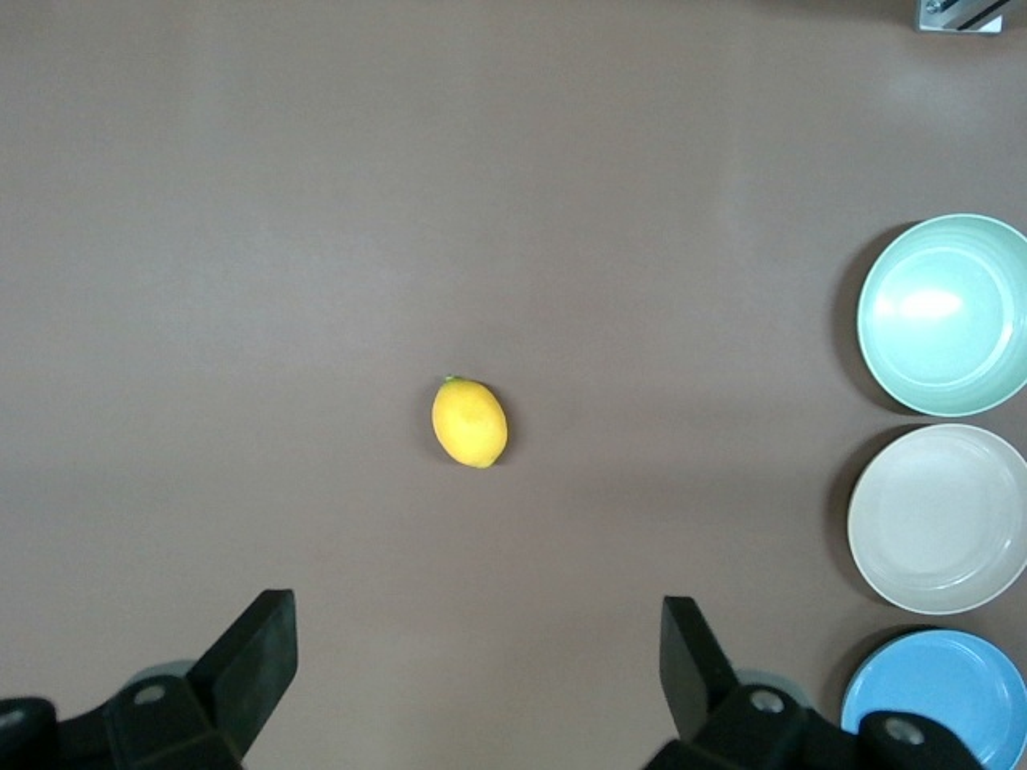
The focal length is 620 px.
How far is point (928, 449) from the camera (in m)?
0.631
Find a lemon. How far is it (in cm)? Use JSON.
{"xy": [469, 421], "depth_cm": 57.8}
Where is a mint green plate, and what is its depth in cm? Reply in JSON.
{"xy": [942, 300], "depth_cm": 62.2}
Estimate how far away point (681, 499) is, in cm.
63.9
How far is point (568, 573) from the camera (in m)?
0.642
